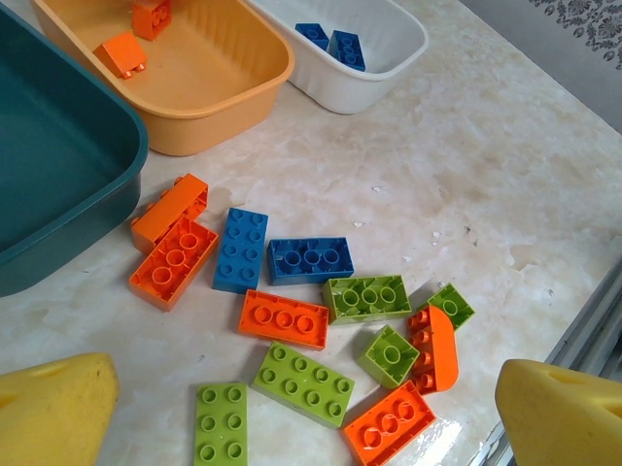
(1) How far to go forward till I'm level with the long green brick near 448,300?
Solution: roughly 19 cm
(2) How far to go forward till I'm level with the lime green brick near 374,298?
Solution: roughly 18 cm
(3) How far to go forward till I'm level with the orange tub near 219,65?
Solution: roughly 38 cm
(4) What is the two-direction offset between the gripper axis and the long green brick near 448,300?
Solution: 12 cm right and 11 cm down
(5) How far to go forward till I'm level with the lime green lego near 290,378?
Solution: roughly 12 cm
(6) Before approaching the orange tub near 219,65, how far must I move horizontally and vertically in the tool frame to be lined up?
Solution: 10 cm left and 6 cm up
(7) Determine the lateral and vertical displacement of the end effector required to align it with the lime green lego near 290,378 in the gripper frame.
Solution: 1 cm left and 12 cm down
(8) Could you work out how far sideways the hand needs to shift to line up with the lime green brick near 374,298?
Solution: 5 cm right
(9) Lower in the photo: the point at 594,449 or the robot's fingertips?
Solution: the point at 594,449
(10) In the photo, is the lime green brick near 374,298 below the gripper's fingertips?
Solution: no
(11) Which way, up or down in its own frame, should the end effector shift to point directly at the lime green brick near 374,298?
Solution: down
